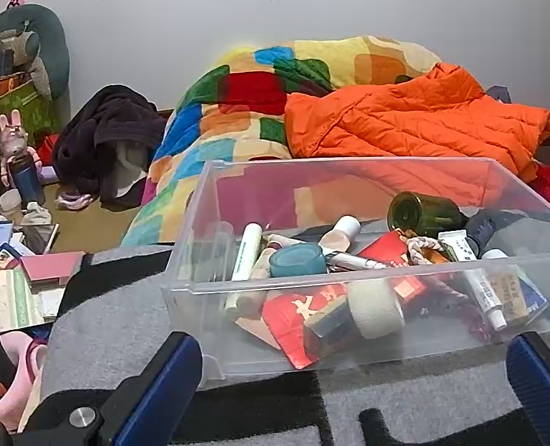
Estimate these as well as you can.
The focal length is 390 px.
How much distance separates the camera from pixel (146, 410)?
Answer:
approx. 0.080 meters
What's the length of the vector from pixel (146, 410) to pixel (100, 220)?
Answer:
approx. 0.912 meters
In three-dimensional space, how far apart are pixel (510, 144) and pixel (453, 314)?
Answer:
approx. 0.476 meters
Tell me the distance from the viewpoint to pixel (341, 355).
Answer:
approx. 0.212 meters
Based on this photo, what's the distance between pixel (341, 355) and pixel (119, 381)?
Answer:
approx. 0.139 meters
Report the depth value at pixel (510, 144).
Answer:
approx. 0.538 meters
